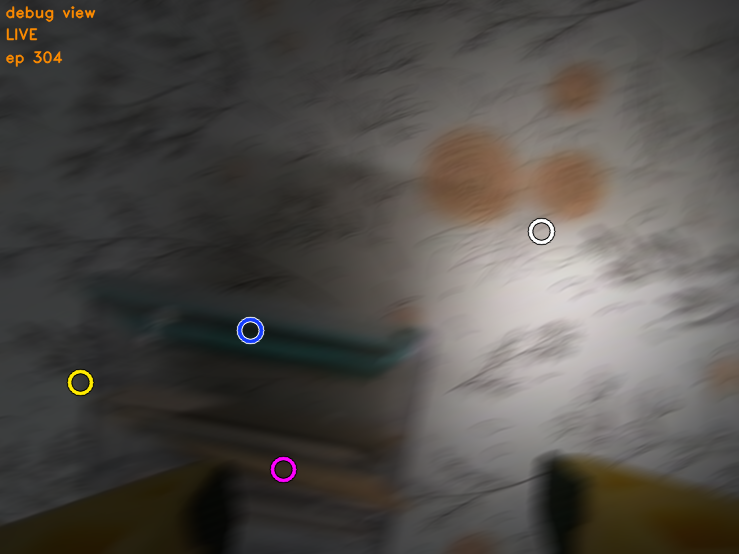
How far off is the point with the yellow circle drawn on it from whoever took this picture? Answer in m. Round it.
Close to 0.22 meters.
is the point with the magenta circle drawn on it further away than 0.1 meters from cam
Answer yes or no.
yes
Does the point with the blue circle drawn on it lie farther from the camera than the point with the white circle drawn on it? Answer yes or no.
no
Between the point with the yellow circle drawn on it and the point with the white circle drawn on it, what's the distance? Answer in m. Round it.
It's about 0.20 meters.
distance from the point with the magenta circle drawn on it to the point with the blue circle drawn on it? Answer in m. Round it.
About 0.05 meters apart.
